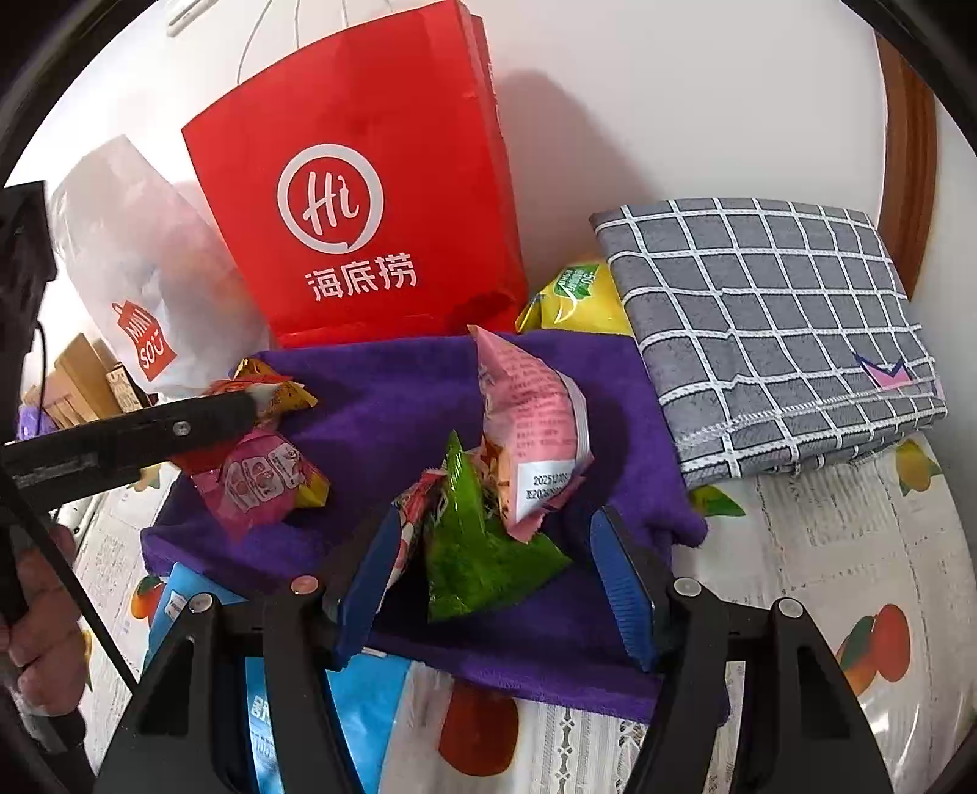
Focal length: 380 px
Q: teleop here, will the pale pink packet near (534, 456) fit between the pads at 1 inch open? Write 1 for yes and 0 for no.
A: 0
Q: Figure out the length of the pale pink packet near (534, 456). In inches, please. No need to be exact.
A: 3 inches.
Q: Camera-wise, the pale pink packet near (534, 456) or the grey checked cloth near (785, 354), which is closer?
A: The pale pink packet.
